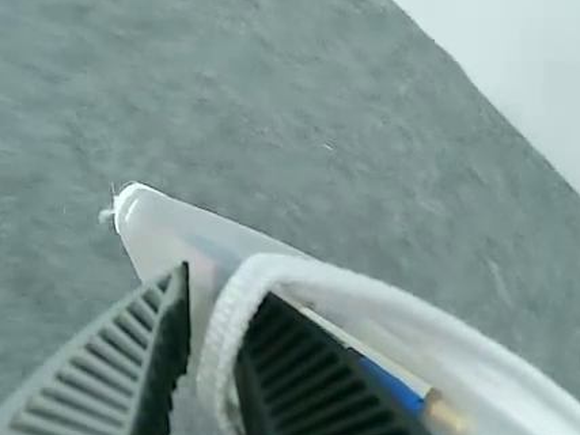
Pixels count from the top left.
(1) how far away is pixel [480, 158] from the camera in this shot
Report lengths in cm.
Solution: 41.5 cm
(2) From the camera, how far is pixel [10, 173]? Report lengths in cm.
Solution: 29.8 cm
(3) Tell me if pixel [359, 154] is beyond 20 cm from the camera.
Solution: yes
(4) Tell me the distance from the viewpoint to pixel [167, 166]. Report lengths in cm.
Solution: 33.0 cm
